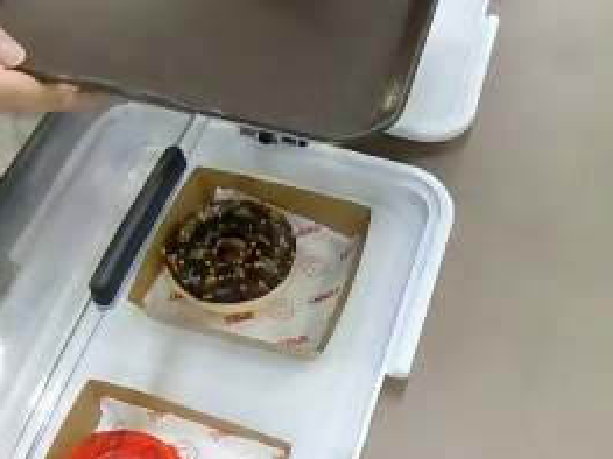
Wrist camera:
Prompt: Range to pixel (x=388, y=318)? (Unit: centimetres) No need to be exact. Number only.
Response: 59

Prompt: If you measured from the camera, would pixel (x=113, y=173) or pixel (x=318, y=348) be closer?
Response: pixel (x=318, y=348)

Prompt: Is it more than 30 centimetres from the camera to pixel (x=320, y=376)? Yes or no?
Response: Yes

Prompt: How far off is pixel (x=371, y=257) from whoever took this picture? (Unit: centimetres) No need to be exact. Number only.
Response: 62

